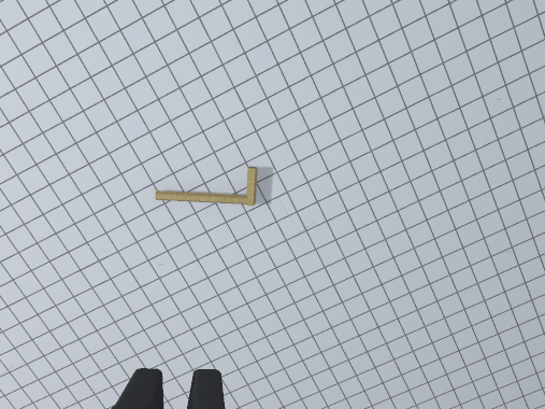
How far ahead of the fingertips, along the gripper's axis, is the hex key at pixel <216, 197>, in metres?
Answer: 0.208 m.
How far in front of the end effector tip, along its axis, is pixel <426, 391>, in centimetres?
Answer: 22.1 cm.
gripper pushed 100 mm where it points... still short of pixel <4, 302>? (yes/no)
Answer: Yes.
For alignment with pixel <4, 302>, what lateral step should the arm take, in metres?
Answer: 0.181 m left.
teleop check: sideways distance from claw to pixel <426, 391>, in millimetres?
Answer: 183 mm right.
